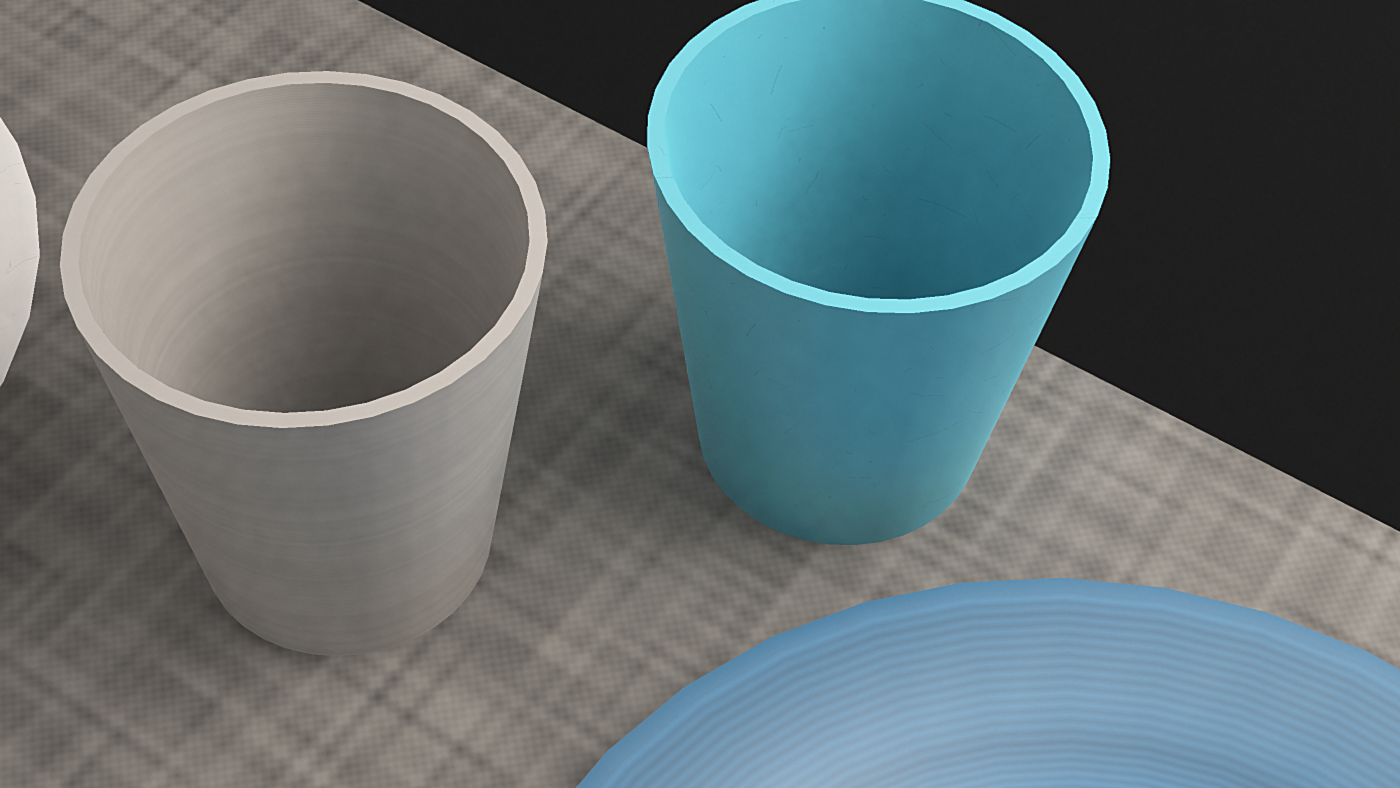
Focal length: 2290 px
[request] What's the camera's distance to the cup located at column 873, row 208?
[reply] The depth is 18.2 inches.
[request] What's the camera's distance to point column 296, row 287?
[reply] The depth is 17.2 inches.
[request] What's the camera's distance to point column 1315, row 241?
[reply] The depth is 35.8 inches.
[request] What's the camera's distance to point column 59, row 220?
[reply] The depth is 19.7 inches.
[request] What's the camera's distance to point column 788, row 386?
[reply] The depth is 16.0 inches.
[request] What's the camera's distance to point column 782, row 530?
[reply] The depth is 17.9 inches.
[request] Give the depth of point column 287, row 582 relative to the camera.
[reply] The depth is 16.0 inches.
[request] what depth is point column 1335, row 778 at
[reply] Estimated at 16.2 inches.
